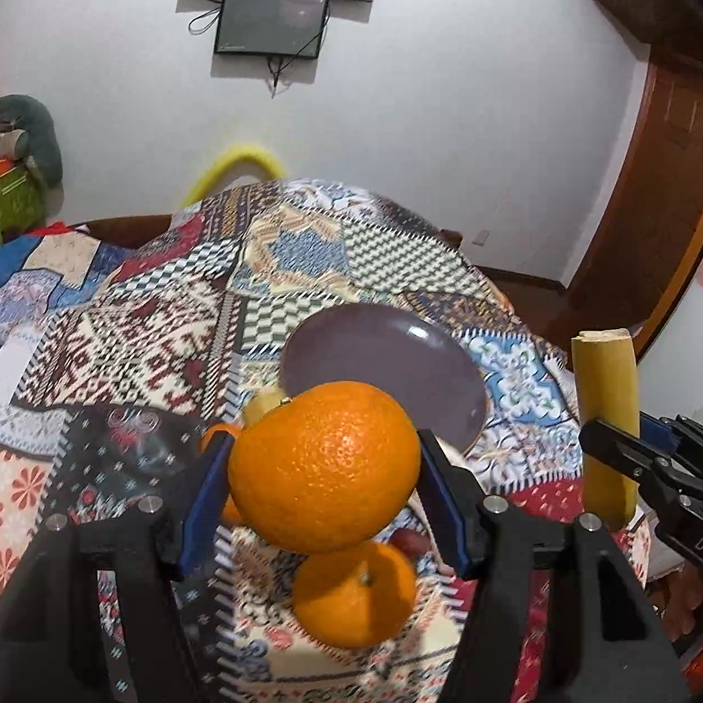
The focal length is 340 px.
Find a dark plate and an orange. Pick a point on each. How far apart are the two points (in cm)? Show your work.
Dark plate: pixel (380, 345), depth ≈ 34.6 cm
Orange: pixel (352, 597), depth ≈ 13.2 cm
Difference in the image plane ≈ 12.9 cm
Depth difference = 34.6 − 13.2 = 21.4 cm
Distance = √(difference in the image plane² + depth difference²) = √(12.9² + 21.4²) = 25.0 cm
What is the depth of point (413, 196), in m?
1.485
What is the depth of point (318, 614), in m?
0.129
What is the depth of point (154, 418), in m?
0.227
